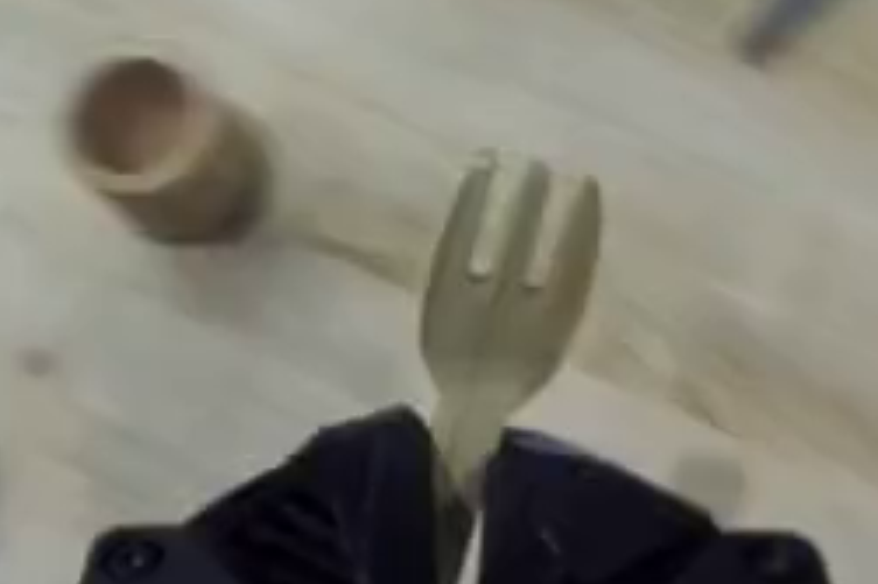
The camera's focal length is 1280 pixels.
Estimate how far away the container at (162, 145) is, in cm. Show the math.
True size: about 8.1 cm
Opposite edges: (78, 86), (254, 218)
Apparent size = sqrt((254 - 78)^2 + (218 - 86)^2) = 220 px
Distance = focal length * true size / apparent size = 1280 * 8.1 / 220 = 47.1 cm
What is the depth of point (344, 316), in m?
0.489
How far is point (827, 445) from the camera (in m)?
0.463
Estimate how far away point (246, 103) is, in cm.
51.1
